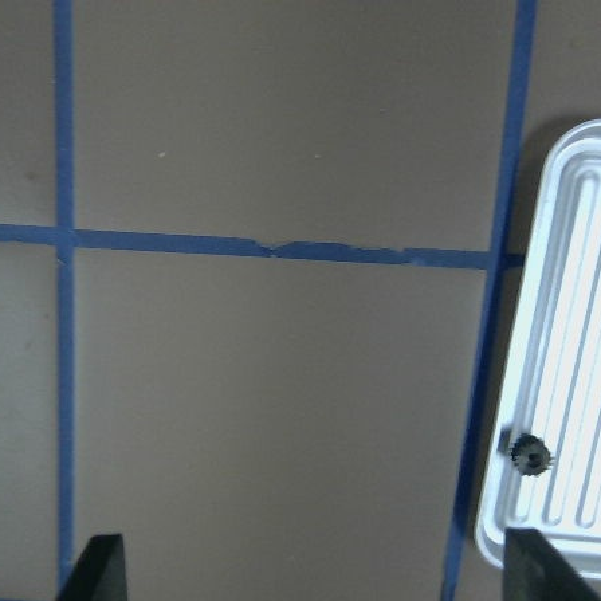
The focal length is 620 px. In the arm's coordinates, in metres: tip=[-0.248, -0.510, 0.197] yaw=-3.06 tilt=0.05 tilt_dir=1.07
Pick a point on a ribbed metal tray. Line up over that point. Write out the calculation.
Ribbed metal tray: pixel (590, 388)
Spot straight below the gripper: (296, 366)
Offset right in the picture ≈ 0.170 m
Offset up in the picture ≈ -0.016 m
Picture right, in the arm's axes = (cos(yaw), sin(yaw)) = (cos(-3.06), sin(-3.06)) = (-0.997, -0.082)
Picture up, in the arm's axes = (-sin(yaw), cos(yaw)) = (0.082, -0.997)
Move = offset right × picture right + offset up × picture up = 0.170 × (-0.997, -0.082) + (-0.016) × (0.082, -0.997) = (-0.171, 0.002) m
Goal = tip + move = (-0.248, -0.510) + (-0.171, 0.002) = (-0.419, -0.508) m
Length of the move = √((-0.171)² + 0.002²) = 0.171 m
Lined up already (within 0.02 m)? 0.171 ≥ 0.02, so no
